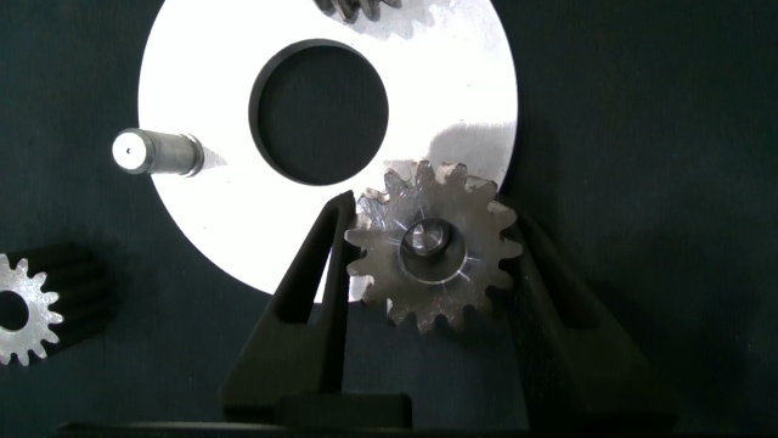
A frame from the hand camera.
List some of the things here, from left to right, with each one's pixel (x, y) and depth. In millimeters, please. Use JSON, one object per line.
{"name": "metal pin", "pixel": [136, 151], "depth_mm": 118}
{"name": "metal pin", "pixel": [427, 237], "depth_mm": 102}
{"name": "round metal plate", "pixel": [446, 68], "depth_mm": 131}

